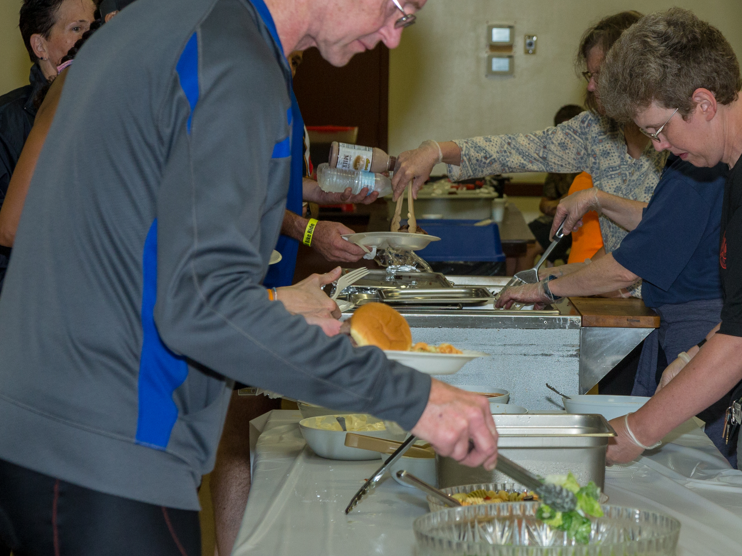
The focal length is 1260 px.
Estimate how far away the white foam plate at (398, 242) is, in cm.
360.9
